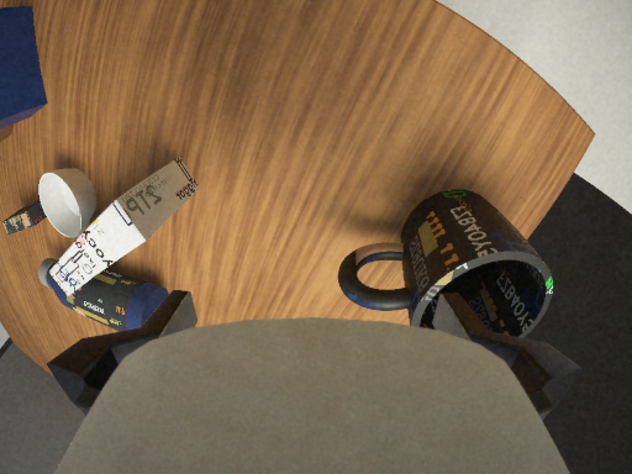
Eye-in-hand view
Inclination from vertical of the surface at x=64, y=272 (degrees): 90
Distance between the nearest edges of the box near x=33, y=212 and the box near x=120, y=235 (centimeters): 4.8
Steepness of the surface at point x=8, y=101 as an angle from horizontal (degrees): 90
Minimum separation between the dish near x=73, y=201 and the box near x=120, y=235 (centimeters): 0.5
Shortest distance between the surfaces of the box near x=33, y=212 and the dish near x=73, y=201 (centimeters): 1.0
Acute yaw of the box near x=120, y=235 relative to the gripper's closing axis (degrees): 29
